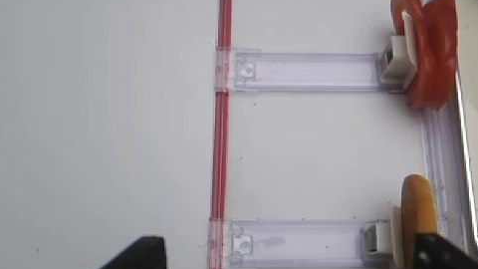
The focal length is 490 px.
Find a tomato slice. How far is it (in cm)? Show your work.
Location: (435, 20)
Opposite edges: (424, 6), (424, 107)
Apparent size = 107 - 6 = 101 px
True size: about 7.4 cm
Depth = focal length * true size / apparent size = 490 * 7.4 / 101 = 35.9 cm
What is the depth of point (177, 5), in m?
0.41
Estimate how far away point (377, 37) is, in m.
0.41
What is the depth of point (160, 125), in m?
0.38
